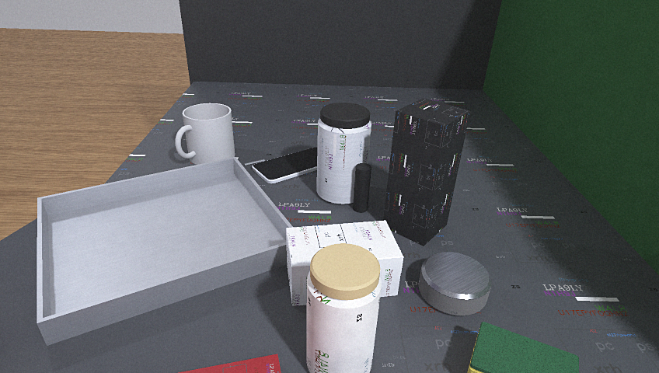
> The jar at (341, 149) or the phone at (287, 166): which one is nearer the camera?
jar
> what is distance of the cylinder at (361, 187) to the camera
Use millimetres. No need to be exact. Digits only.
682
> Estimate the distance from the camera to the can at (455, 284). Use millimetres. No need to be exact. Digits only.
519
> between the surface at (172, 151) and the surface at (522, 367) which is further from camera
surface at (172, 151)
